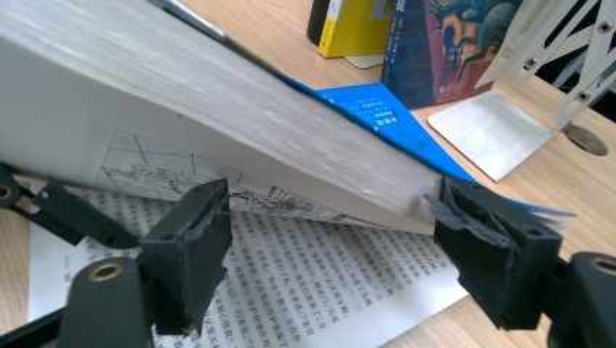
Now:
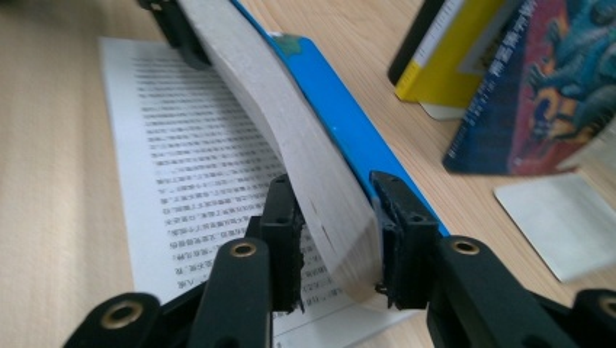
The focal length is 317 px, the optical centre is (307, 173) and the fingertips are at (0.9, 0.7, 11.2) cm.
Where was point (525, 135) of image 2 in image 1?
[441, 63]
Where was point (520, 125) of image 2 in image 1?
[435, 55]
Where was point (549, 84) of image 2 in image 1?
[450, 12]
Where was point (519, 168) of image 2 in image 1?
[444, 96]
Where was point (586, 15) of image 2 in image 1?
out of view
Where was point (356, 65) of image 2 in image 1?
[276, 34]
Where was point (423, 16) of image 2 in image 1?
out of view
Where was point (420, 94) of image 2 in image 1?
[342, 49]
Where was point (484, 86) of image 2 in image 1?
[395, 24]
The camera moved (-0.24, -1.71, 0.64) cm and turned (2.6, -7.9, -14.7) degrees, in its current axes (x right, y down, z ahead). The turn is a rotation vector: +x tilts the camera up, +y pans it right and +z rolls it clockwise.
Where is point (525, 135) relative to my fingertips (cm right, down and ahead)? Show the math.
Match in image 1: (441, 63)
Lens distortion: small
With the camera's turn undone = (441, 63) rotated by (-2.6, 7.9, 14.7) degrees = (518, 116)
Shift in y = 116 − 135 = -19 px
Pixels from centre = 116 − 173 = -57 px
Depth = (focal length × move down − pixels from centre × move ahead) / shift = (317 × (-1.71) − (-57) × 0.64) / (-19) = (-542.07 − (-36.48)) / (-19) = -505.59 / (-19) = 26.6 cm
Right of the camera ≈ 18.5 cm
Down from the camera ≈ -3.3 cm
Offset = (right, down, depth) − fingertips = (18.5, -3.3, 26.6) − (0.9, 0.7, 11.2) = (17.6, -4.0, 15.4) cm
Would closing now pinch that exact spot? no
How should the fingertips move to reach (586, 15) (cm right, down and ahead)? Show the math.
Match in image 1: out of view, so can't triangulate
Estimated depth ≈ 21.5 cm
Right of the camera ≈ 19.0 cm
Down from the camera ≈ -10.9 cm
Offset = (right, down, depth) − fingertips = (19.0, -10.9, 21.5) − (0.9, 0.7, 11.2) = (18.1, -11.6, 10.3) cm
Would closing now pinch that exact spot? no
